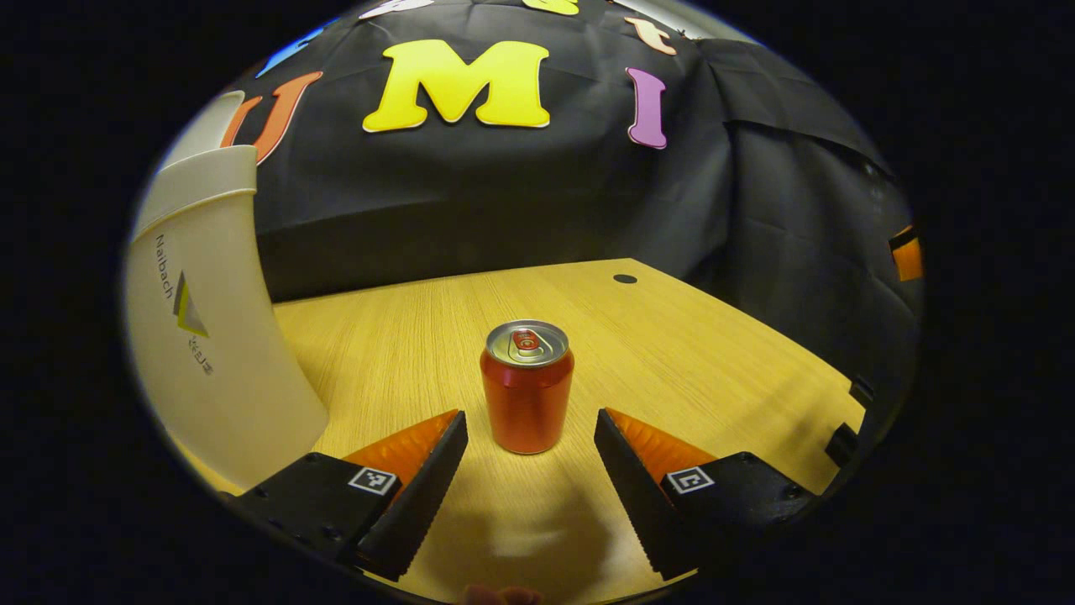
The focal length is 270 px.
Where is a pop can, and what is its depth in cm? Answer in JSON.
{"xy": [527, 386], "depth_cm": 15.1}
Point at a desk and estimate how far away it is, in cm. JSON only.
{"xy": [714, 361], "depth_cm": 29.6}
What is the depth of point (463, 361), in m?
0.305
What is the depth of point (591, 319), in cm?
39.8
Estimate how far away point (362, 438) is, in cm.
18.4
